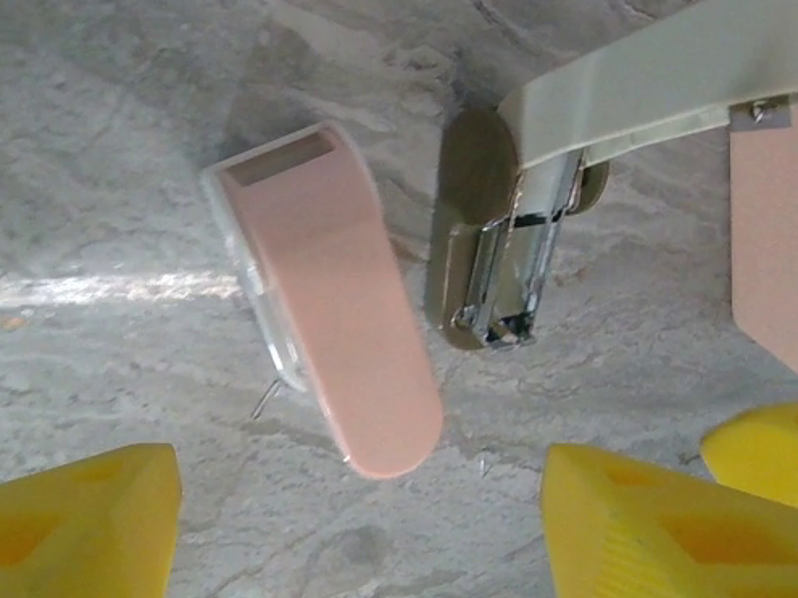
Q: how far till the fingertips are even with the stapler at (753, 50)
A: 0.6 inches.
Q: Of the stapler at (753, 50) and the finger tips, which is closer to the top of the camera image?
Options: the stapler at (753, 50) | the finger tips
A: the stapler at (753, 50)
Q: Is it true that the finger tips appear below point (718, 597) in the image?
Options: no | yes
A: no
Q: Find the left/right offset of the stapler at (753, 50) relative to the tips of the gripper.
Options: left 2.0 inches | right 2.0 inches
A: right 2.0 inches
